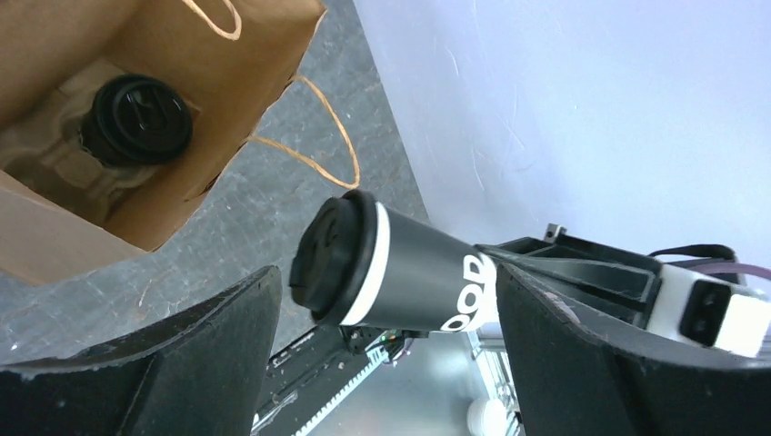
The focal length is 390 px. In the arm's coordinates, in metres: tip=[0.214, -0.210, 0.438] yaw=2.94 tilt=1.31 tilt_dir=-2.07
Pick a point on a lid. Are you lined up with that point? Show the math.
Lid: at (140, 113)
Where the gripper would land if lowered straight down: (100, 316)
Error right in the image ≈ -0.024 m, after correcting for the viewing angle (in raw pixels, the point is right of the landing spot)
Error up in the image ≈ 0.194 m
Image right, in the arm's axes = (cos(yaw), sin(yaw)) = (cos(2.94), sin(2.94)) = (-0.980, 0.200)
Image up, in the arm's axes = (-sin(yaw), cos(yaw)) = (-0.200, -0.980)
Move = error right * image right + error up * image up = -0.024 * (-0.980, 0.200) + 0.194 * (-0.200, -0.980) = (-0.015, -0.195) m
Target = tip + move = (0.214, -0.210) + (-0.015, -0.195) = (0.199, -0.405) m
Distance to move = sqrt((-0.015)^2 + (-0.195)^2) = 0.196 m
Lined up (within 0.02 m)? 0.196 >= 0.02, so no
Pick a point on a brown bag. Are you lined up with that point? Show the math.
Brown bag: at (143, 35)
Where the gripper would land if lowered straight down: (100, 316)
Error right in the image ≈ -0.036 m, after correcting for the viewing angle (in raw pixels, the point is right of the landing spot)
Error up in the image ≈ 0.285 m
Image right, in the arm's axes = (cos(yaw), sin(yaw)) = (cos(2.94), sin(2.94)) = (-0.980, 0.200)
Image up, in the arm's axes = (-sin(yaw), cos(yaw)) = (-0.200, -0.980)
Move = error right * image right + error up * image up = -0.036 * (-0.980, 0.200) + 0.285 * (-0.200, -0.980) = (-0.022, -0.286) m
Target = tip + move = (0.214, -0.210) + (-0.022, -0.286) = (0.192, -0.496) m
Distance to move = sqrt((-0.022)^2 + (-0.286)^2) = 0.287 m
Lined up (within 0.02 m)? 0.287 >= 0.02, so no
